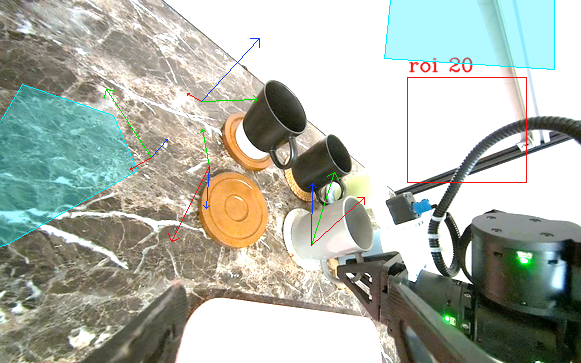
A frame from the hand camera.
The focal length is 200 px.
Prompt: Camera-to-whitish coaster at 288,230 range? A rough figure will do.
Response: 36 centimetres

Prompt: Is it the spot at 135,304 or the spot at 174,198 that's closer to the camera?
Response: the spot at 135,304

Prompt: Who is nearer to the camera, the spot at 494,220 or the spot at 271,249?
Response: the spot at 494,220

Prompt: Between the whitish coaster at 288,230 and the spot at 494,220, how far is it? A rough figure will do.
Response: 26 centimetres

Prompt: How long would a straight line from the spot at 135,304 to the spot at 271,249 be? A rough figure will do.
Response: 18 centimetres

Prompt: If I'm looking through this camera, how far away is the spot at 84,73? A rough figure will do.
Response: 25 centimetres

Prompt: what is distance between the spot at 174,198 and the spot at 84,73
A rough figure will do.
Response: 18 centimetres

